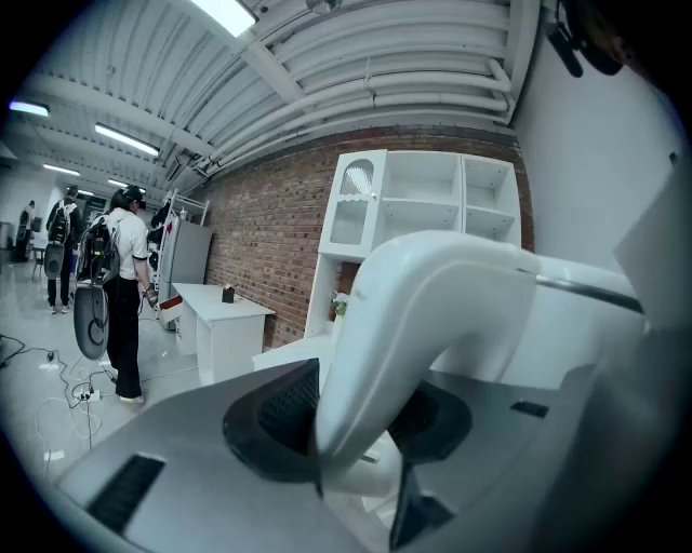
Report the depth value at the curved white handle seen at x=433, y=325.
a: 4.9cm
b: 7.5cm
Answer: a
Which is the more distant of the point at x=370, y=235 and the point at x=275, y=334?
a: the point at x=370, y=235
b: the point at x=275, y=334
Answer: b
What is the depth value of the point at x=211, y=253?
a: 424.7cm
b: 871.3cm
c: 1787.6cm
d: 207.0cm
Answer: d
